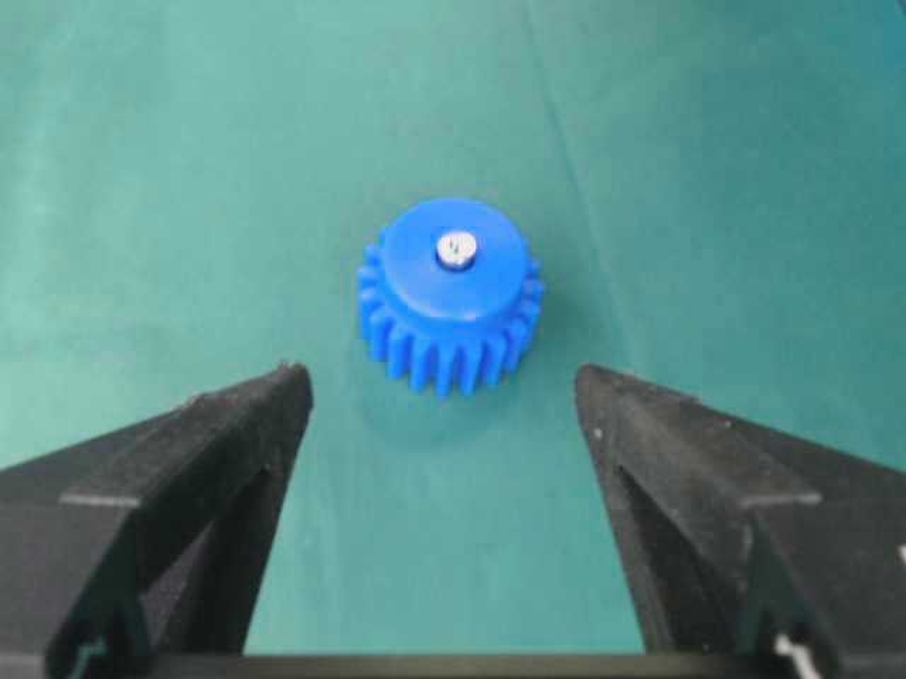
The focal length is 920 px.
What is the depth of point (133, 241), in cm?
35.7
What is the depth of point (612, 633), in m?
0.298
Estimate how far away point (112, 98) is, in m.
0.390
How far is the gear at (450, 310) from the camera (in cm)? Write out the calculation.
Actual span ≈ 6.6 cm
Edge pixels: (450, 198), (450, 386)
Apparent span = 386 - 198 = 188 px
Depth = focal length × actual span / apparent span = 920 × 6.6 / 188 = 32.3 cm
